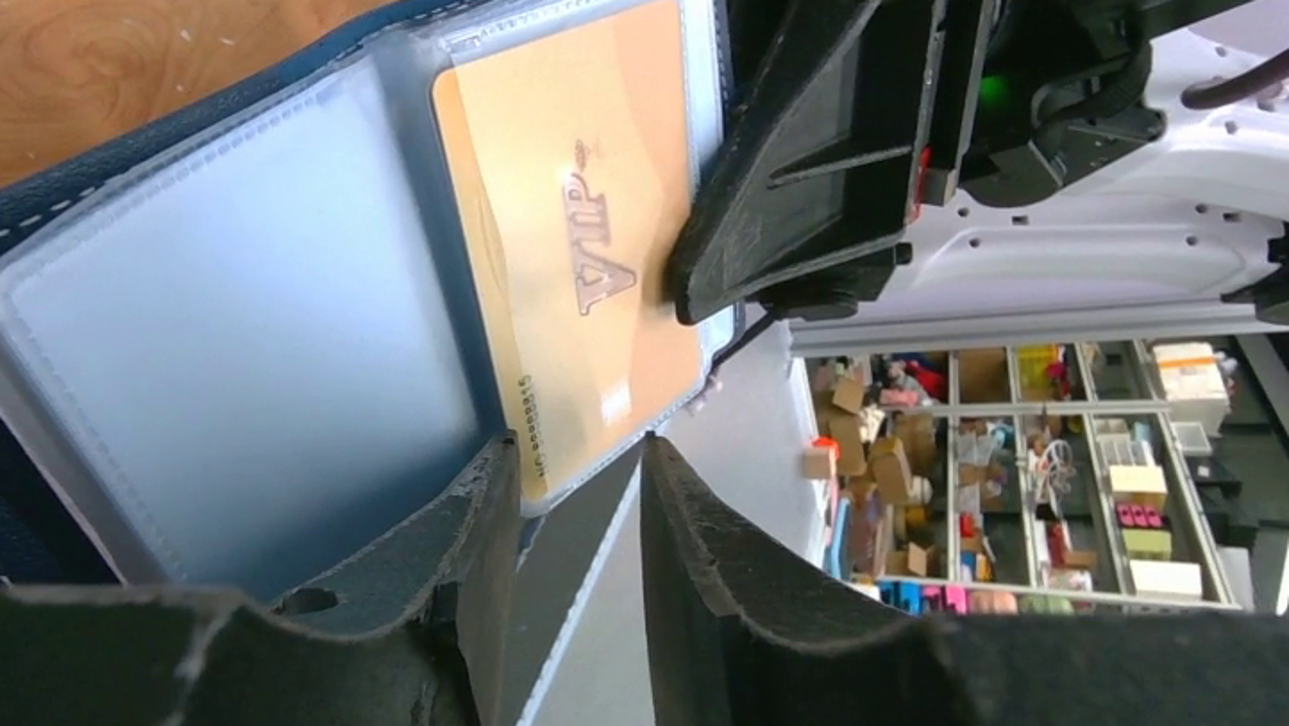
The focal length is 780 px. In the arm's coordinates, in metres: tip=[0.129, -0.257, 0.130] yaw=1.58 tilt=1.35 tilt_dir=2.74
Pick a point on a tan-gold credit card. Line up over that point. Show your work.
Tan-gold credit card: at (560, 111)
Going straight down, the gripper lands at: (561, 447)
Gap right in the image: about -0.032 m
Gap up in the image: about 0.051 m
Image right, in the arm's axes = (cos(yaw), sin(yaw)) = (cos(1.58), sin(1.58)) = (-0.009, 1.000)
Image up, in the arm's axes = (-sin(yaw), cos(yaw)) = (-1.000, -0.009)
Move = gap right * image right + gap up * image up = -0.032 * (-0.009, 1.000) + 0.051 * (-1.000, -0.009) = (-0.051, -0.032) m
Target = tip + move = (0.129, -0.257) + (-0.051, -0.032) = (0.078, -0.289) m
Length of the move = sqrt((-0.051)^2 + (-0.032)^2) = 0.060 m
Lined up to begin with (within 0.02 m)? 0.060 >= 0.02, so no
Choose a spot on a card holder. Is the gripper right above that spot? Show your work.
Card holder: at (249, 356)
Going straight down, the gripper lands at: (561, 447)
Gap right in the image: about -0.067 m
Gap up in the image: about 0.006 m
Image right, in the arm's axes = (cos(yaw), sin(yaw)) = (cos(1.58), sin(1.58)) = (-0.009, 1.000)
Image up, in the arm's axes = (-sin(yaw), cos(yaw)) = (-1.000, -0.009)
Move = gap right * image right + gap up * image up = -0.067 * (-0.009, 1.000) + 0.006 * (-1.000, -0.009) = (-0.005, -0.067) m
Target = tip + move = (0.129, -0.257) + (-0.005, -0.067) = (0.124, -0.324) m
Length of the move = sqrt((-0.005)^2 + (-0.067)^2) = 0.067 m
Lined up (within 0.02 m)? 0.067 >= 0.02, so no
